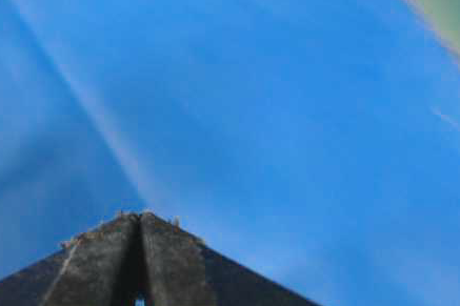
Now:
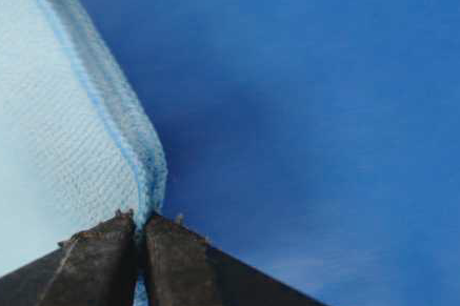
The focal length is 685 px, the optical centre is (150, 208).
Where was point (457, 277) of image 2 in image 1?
[336, 239]
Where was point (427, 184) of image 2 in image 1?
[306, 170]
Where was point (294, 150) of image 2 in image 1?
[199, 156]
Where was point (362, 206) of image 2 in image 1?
[257, 193]
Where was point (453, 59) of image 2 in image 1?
[315, 70]
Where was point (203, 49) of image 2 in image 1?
[119, 84]
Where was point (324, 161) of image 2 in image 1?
[224, 161]
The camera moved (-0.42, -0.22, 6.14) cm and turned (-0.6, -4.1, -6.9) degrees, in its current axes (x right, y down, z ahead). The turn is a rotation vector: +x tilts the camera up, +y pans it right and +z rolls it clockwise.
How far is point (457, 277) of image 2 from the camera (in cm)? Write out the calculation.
Same point in image 1: (336, 239)
Lens distortion: small
Without the rotation = (336, 239) rotated by (0.6, 4.1, 6.9) degrees = (385, 258)
Shift in x = 385 − 457 = -72 px
Pixels from centre = 385 − 150 = 235 px
Depth = (focal length × move right − pixels from centre × move ahead) / shift = (685 × (-0.42) − 235 × 6.14) / (-72) = (-287.7 − 1442.9) / (-72) = -1730.6 / (-72) = 24.0 cm
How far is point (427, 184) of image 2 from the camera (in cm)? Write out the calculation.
Same point in image 1: (306, 170)
Lens distortion: small
Without the rotation = (306, 170) rotated by (0.6, 4.1, 6.9) degrees = (362, 184)
Shift in x = 362 − 427 = -65 px
Pixels from centre = 362 − 150 = 212 px
Depth = (focal length × move right − pixels from centre × move ahead) / shift = (685 × (-0.42) − 212 × 6.14) / (-65) = (-287.7 − 1301.68) / (-65) = -1589.38 / (-65) = 24.5 cm
